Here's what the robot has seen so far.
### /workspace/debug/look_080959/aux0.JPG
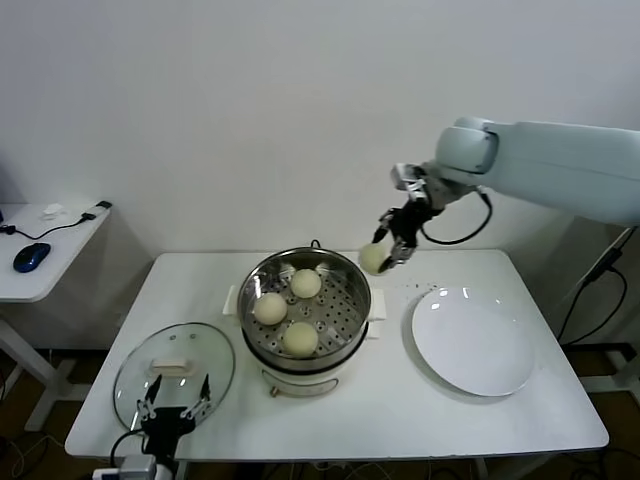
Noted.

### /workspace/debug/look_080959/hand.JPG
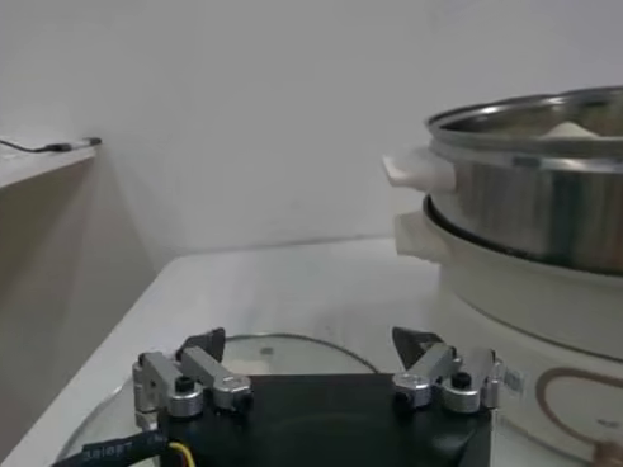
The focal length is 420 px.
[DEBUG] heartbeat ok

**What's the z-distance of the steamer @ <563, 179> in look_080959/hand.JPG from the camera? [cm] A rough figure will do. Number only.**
23

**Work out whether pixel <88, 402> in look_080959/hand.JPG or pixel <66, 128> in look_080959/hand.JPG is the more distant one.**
pixel <66, 128> in look_080959/hand.JPG

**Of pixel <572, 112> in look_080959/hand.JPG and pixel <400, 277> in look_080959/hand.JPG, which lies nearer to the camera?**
pixel <572, 112> in look_080959/hand.JPG

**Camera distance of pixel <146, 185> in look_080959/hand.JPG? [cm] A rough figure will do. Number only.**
70

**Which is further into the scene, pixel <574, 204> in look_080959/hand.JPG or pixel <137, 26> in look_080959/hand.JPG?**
pixel <137, 26> in look_080959/hand.JPG

